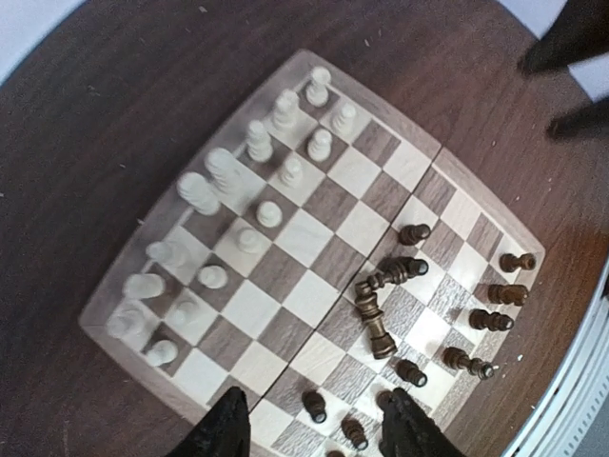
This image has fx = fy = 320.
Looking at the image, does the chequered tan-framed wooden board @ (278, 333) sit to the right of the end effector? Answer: no
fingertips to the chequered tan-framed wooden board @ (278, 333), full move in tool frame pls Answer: left by 2.6 cm, down by 5.9 cm, forward by 10.2 cm
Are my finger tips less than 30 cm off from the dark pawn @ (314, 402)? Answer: yes
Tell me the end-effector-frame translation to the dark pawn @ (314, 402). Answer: left by 0.1 cm, down by 9.6 cm, forward by 7.2 cm
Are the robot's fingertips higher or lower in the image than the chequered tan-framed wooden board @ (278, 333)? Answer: lower
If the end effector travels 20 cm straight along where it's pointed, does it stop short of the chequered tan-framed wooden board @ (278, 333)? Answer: no
